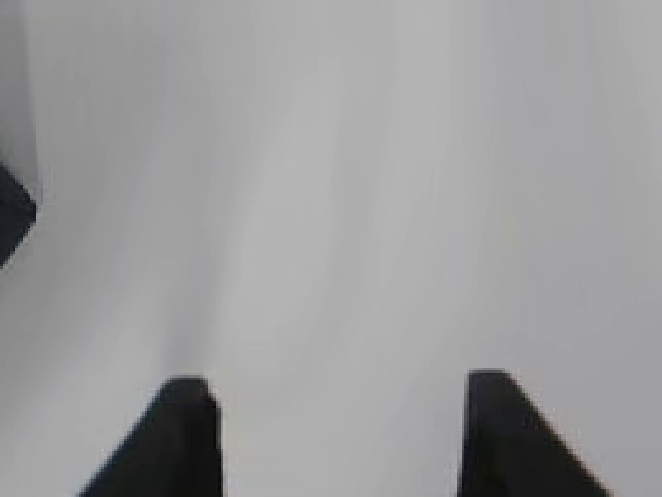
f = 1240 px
Operator: Could you tell me how far apart the spot at x=419, y=381 and the spot at x=526, y=422 really are? Answer in centimeters. Number only.
Robot: 34.3
Operator: If I'm looking through this camera, how far away is the spot at x=513, y=90? Answer in centimeters. Number only.
Robot: 46.4
Operator: I'm wondering how far the spot at x=513, y=90 is from the spot at x=204, y=16. Answer in centimeters. Number only.
Robot: 11.9
